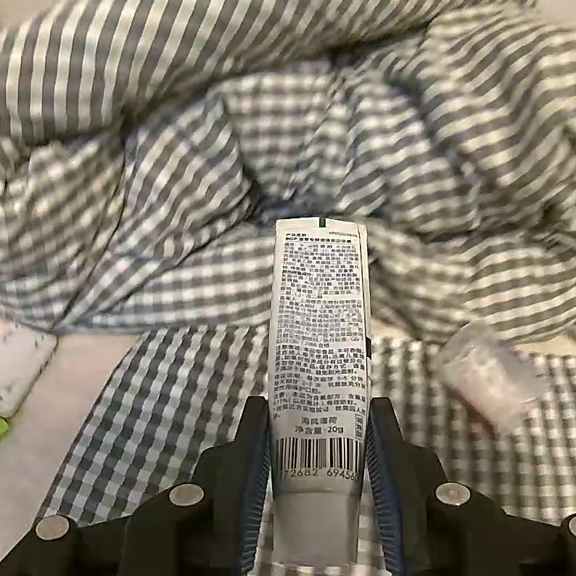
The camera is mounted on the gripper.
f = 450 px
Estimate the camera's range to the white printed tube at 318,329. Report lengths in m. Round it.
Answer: Roughly 0.13 metres.
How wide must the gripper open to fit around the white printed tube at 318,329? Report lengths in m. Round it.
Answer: Roughly 0.03 metres.
